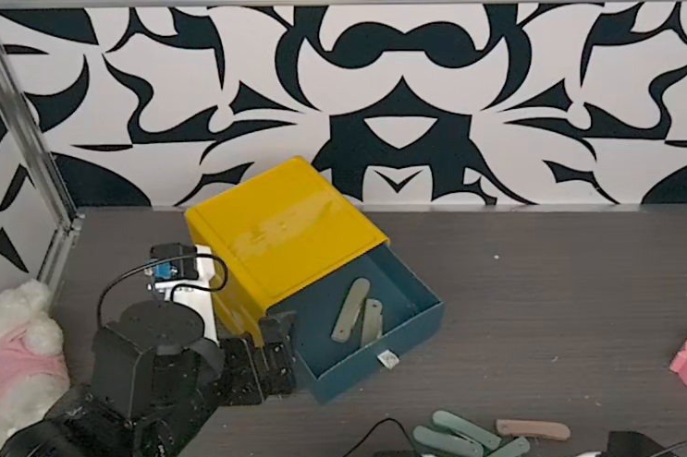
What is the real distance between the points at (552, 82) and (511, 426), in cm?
53.4
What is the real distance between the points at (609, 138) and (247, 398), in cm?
84.5
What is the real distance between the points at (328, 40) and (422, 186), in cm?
31.9
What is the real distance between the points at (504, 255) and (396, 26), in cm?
41.0
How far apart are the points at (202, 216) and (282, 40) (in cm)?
30.5
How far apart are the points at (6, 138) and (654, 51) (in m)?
1.000
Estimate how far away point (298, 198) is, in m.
0.937
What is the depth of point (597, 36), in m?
1.013
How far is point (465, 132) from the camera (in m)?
1.155
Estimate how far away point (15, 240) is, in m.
1.110
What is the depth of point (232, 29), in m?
1.011
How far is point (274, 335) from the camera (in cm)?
58.9
